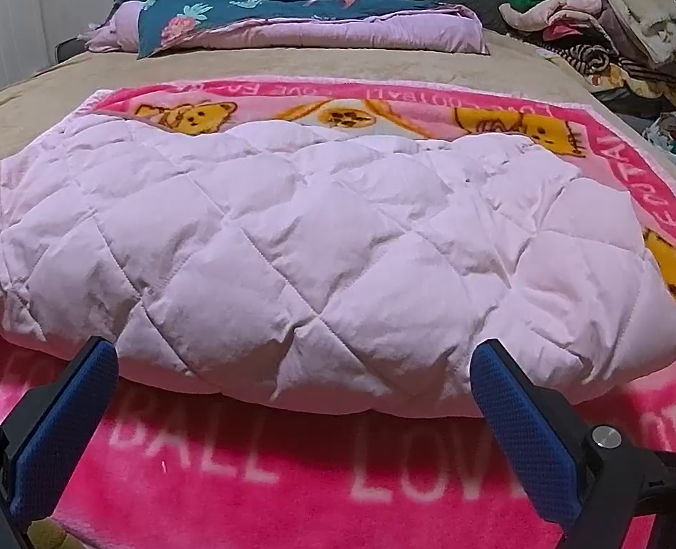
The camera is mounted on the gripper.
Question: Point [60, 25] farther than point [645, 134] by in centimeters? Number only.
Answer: 75.3

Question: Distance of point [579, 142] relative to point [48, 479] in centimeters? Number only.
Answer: 76.7

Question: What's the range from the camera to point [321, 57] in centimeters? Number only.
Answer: 114.8

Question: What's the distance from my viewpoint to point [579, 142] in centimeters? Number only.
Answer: 62.5

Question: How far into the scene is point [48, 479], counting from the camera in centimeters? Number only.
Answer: 6.7

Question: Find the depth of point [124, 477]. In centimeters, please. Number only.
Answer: 22.6

